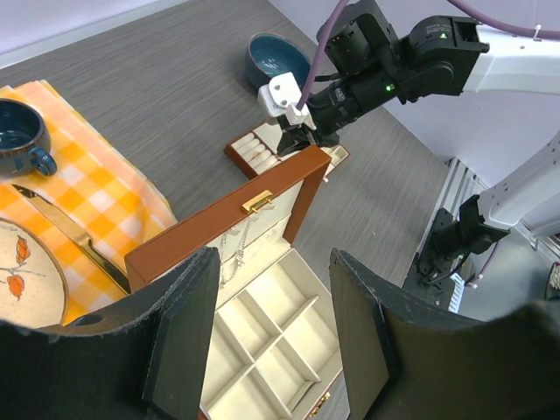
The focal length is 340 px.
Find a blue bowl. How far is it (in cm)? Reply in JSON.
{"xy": [271, 57], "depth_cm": 71.1}
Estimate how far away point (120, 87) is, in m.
0.560
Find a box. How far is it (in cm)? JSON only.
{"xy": [275, 363], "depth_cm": 46.6}
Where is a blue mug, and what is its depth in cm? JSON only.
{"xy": [24, 135], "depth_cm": 44.5}
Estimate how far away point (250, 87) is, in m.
0.691
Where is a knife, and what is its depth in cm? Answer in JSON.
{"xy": [47, 209], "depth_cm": 43.0}
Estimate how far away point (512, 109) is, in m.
0.772
